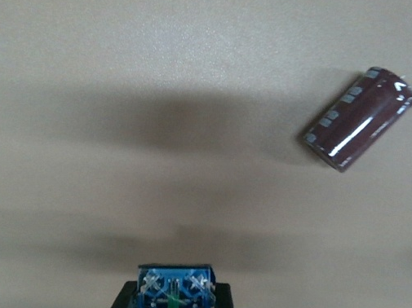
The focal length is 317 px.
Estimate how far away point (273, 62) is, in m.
0.177
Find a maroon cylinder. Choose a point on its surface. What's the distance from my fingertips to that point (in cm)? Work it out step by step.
Where the fingertips would meet: at (178, 300), depth ≈ 16.4 cm
Maroon cylinder: at (360, 116), depth ≈ 16.1 cm
Ahead = object depth − fingertip depth = 16.1 − 16.4 = -0.3 cm
Right of the fingertips ≈ 9.3 cm
Down from the fingertips ≈ -9.5 cm
Total distance = √(ahead² + right² + down²) = √((-0.3)² + 9.3² + (-9.5)²) = 13.3 cm
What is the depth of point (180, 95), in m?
0.182
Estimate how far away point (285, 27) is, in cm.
17.1
